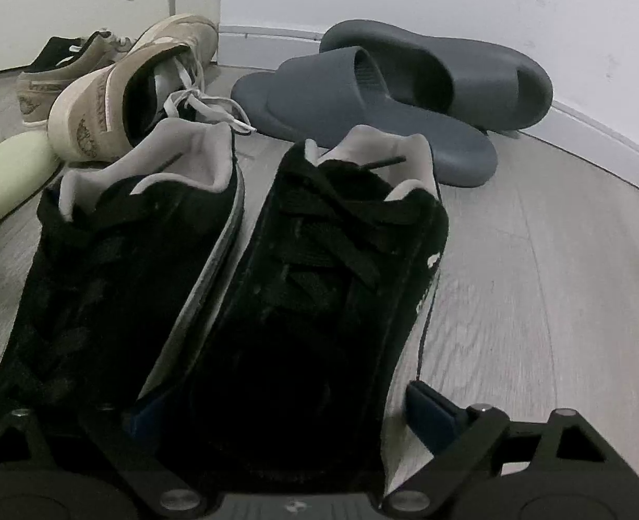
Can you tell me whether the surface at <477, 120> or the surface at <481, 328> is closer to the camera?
The surface at <481, 328>
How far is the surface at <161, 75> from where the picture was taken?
268 millimeters
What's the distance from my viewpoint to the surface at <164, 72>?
269 millimeters
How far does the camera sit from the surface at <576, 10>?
321 millimeters
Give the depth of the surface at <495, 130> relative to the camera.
398 millimeters
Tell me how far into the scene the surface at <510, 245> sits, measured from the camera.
278 millimeters
